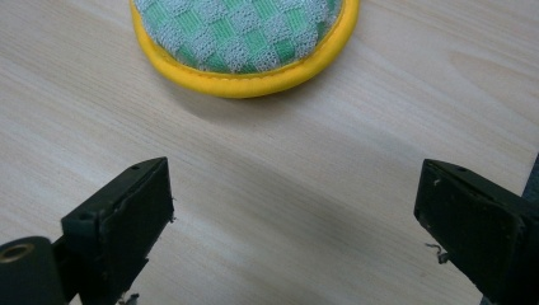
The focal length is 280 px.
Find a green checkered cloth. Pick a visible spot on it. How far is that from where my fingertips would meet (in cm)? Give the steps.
Where the fingertips would meet: at (290, 168), depth ≈ 11.2 cm
Green checkered cloth: at (225, 36), depth ≈ 12.0 cm
Ahead = object depth − fingertip depth = 12.0 − 11.2 = 0.8 cm
Right of the fingertips ≈ -2.8 cm
Down from the fingertips ≈ -5.7 cm
Distance = √(ahead² + right² + down²) = √(0.8² + (-2.8)² + (-5.7)²) = 6.4 cm
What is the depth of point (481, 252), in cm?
6.7
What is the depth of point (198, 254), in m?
0.134
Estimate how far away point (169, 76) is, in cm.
13.1
